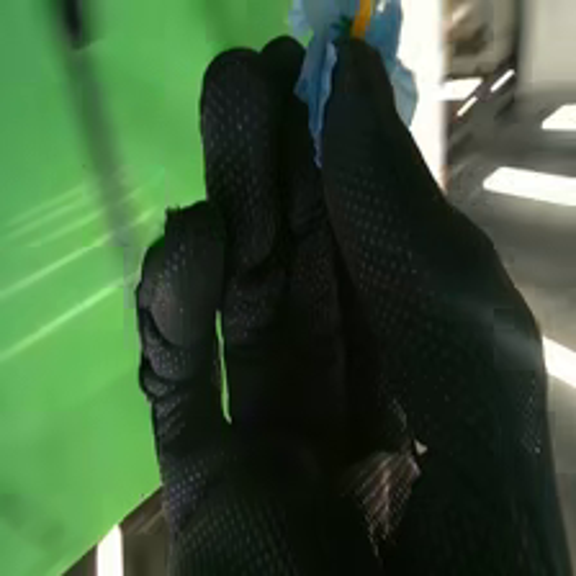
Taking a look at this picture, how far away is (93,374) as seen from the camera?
3.424 feet

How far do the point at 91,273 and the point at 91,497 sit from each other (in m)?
0.491

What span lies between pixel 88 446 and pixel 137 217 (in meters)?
0.510

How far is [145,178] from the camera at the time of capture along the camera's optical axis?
1062 millimetres

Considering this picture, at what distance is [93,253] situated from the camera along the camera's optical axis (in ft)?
3.295

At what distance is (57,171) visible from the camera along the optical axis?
92.6 cm

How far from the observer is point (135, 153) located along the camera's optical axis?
3.391 feet

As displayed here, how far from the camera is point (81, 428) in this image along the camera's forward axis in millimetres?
1042

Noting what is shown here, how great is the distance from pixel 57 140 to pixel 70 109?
2.69 inches

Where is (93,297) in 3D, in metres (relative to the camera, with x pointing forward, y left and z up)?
(1.018, 0.695, -0.022)

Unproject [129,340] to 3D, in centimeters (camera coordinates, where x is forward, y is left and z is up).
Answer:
(109.7, 61.0, -11.7)

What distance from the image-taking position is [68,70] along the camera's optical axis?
0.908 meters

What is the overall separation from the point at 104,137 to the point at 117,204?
130mm

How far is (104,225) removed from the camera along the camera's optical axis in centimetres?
101.1

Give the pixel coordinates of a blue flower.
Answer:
(402, 88)
